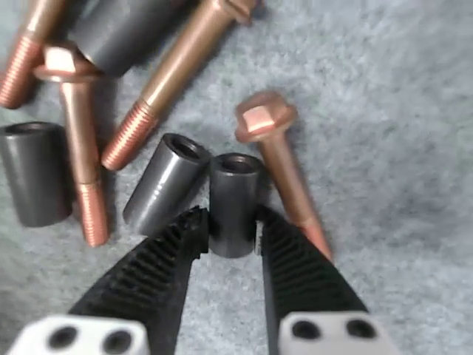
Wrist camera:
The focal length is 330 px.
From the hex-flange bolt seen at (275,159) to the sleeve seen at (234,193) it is 17 mm.
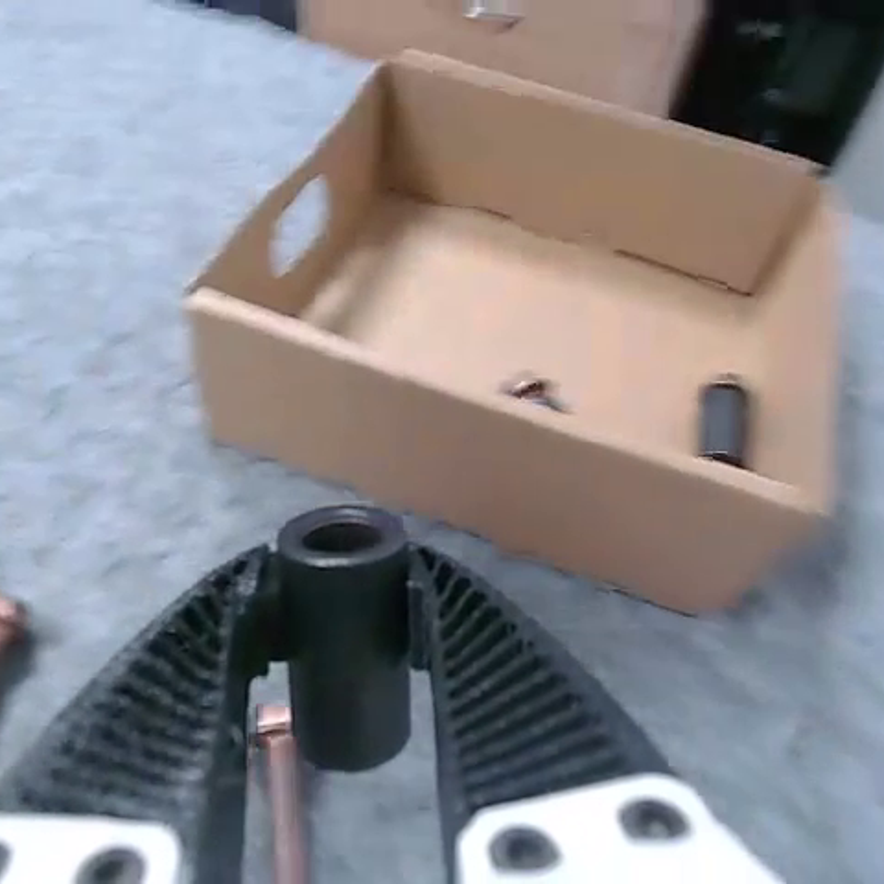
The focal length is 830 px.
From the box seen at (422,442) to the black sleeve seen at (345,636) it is 133 mm.
